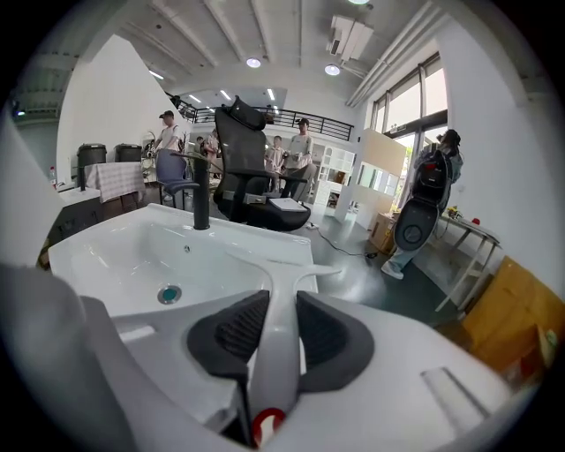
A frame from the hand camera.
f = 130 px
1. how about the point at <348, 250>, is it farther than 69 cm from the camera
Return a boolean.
true
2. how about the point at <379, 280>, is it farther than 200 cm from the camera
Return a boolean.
false
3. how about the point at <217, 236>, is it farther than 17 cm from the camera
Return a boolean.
true
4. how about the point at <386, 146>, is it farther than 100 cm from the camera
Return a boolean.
true
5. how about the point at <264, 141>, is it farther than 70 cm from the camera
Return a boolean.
true
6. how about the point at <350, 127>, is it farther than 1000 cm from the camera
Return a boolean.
false
